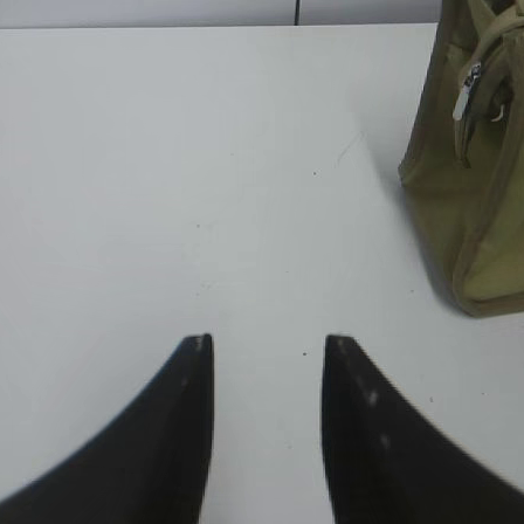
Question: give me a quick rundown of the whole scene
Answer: A mostly empty white surface with a few small dark specks and marks on it. An olive-green fabric item with a zipper sits at the upper right, partly cut off by the frame. Two dark gripper fingers reach in from the bottom with nothing visible between them.

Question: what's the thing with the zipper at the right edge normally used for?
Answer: carrying or storing items

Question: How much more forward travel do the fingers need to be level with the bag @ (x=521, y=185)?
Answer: approximately 26.1 centimeters

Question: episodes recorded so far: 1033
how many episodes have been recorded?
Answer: 1033 episodes

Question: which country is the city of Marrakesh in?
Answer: Marrakesh is in Morocco.

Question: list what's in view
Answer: olive-green bag, white surface, two dark gripper fingers

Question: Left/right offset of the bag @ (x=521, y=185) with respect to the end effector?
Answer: 16.6 centimeters to the right

